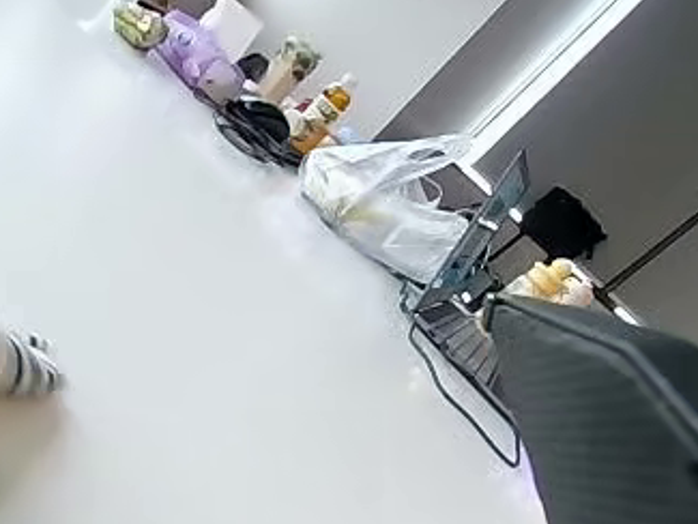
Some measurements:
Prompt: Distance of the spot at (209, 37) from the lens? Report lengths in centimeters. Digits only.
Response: 95.2

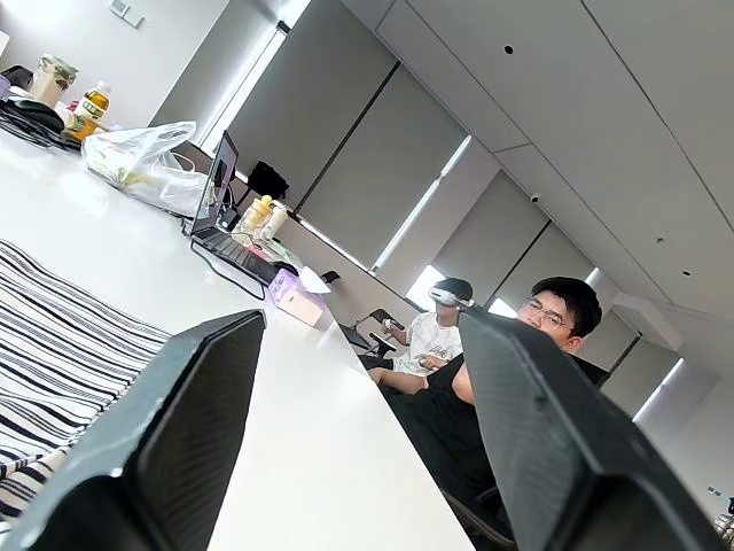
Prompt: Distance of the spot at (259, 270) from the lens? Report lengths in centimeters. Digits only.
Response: 91.7

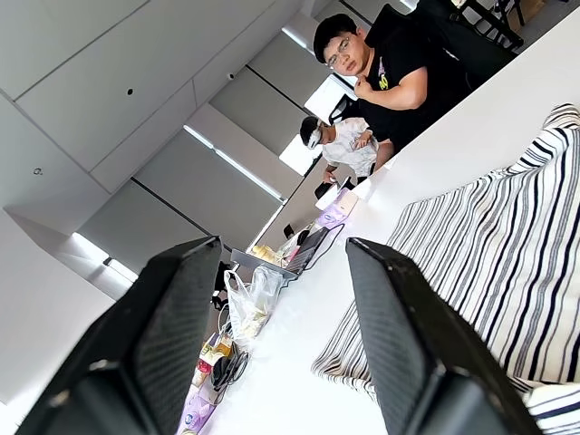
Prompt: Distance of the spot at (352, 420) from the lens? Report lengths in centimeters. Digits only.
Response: 28.5

